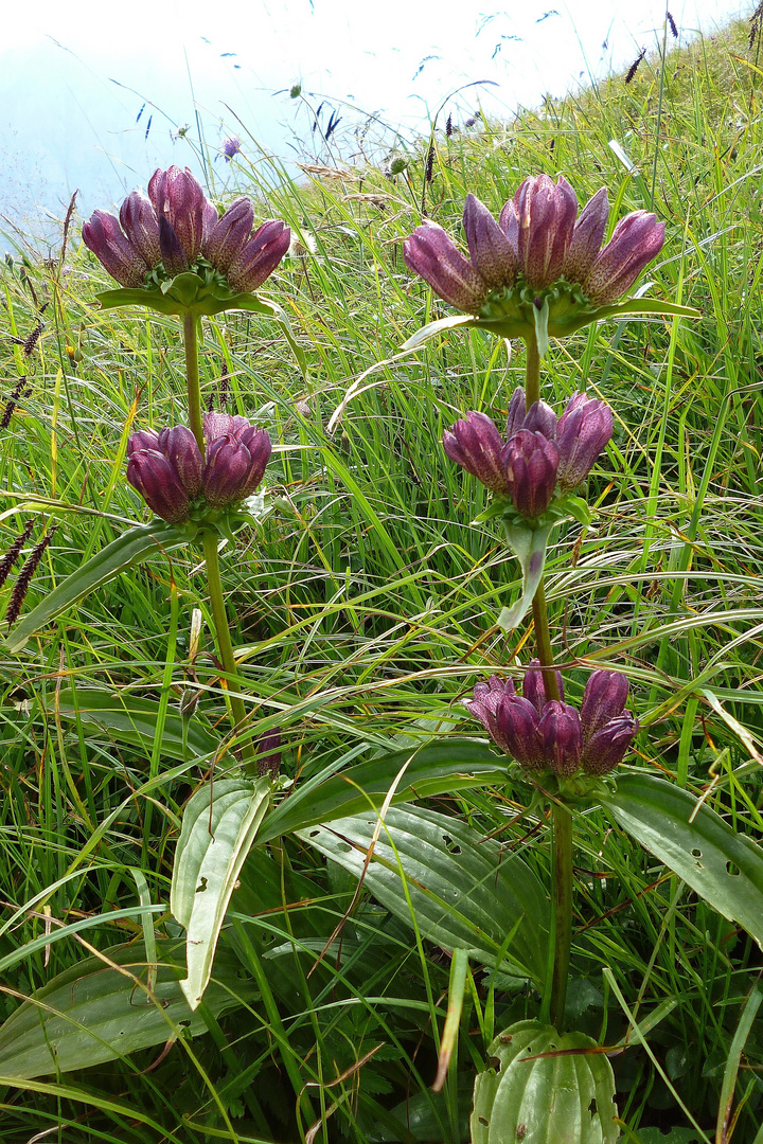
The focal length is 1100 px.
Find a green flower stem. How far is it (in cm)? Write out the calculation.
Location: (560, 810)
Opposite edges: (531, 341), (560, 1028)
Size in the image = √((560 - 531)² + (1028 - 341)²) = 688 px
Real size ≈ 24.1 cm
Distance = focal length · real size / size in the image = 1100 · 24.1 / 688 = 38.5 cm
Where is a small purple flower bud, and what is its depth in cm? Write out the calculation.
Location: (544, 228)
Opposite edges: (540, 288), (547, 175)
Size in the image = √((547 - 540)² + (288 - 175)²) = 113 px
Real size ≈ 3.7 cm
Distance = focal length · real size / size in the image = 1100 · 3.7 / 113 = 36.0 cm
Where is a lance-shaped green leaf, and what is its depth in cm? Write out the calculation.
Location: (379, 780)
Opposite edges: (265, 818), (494, 754)
Size in the image = √((494 - 265)² + (818 - 754)²) = 238 px
Real size ≈ 8.0 cm
Distance = focal length · real size / size in the image = 1100 · 8.0 / 238 = 37.0 cm
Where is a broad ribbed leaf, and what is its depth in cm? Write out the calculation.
Location: (445, 882)
Opposite edges: (313, 827), (546, 940)
Size in the image = √((546 - 313)² + (940 - 827)²) = 259 px
Real size ≈ 9.6 cm
Distance = focal length · real size / size in the image = 1100 · 9.6 / 259 = 40.8 cm
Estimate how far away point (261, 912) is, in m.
0.417
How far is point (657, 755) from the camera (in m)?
0.454
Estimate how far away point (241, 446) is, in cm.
41.2
